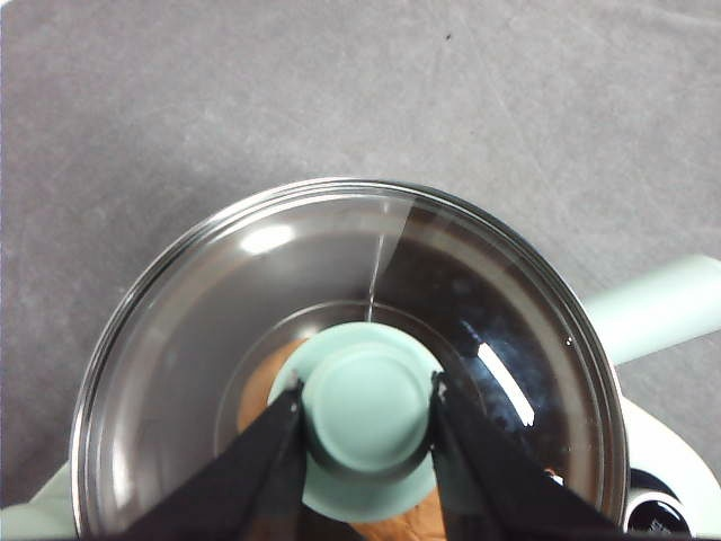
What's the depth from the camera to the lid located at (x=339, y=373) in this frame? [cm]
~11.6 cm
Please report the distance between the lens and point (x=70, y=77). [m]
~0.373 m
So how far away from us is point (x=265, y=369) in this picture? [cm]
~17.8 cm
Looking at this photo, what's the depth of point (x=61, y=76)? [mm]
~374 mm
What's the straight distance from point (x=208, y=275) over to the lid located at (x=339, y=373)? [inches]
~3.0 in
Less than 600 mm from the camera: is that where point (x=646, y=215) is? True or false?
true
